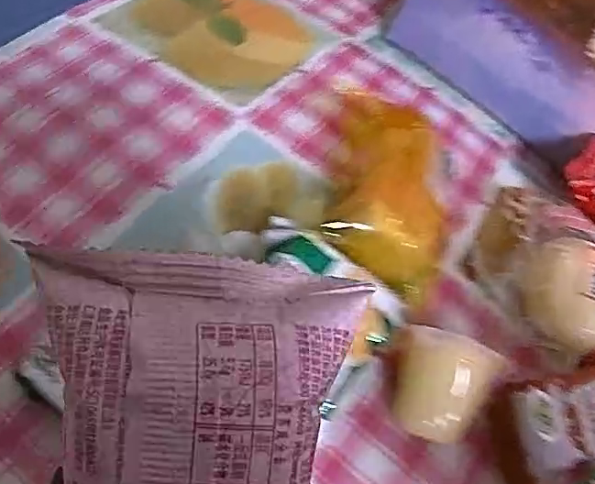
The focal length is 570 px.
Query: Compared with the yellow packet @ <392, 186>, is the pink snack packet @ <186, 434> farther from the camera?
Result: no
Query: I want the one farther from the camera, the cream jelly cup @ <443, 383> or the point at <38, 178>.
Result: point at <38, 178>
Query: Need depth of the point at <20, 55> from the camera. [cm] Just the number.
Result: 27.5
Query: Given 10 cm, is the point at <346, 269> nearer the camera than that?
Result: no
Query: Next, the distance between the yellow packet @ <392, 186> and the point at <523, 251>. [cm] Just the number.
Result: 8.3
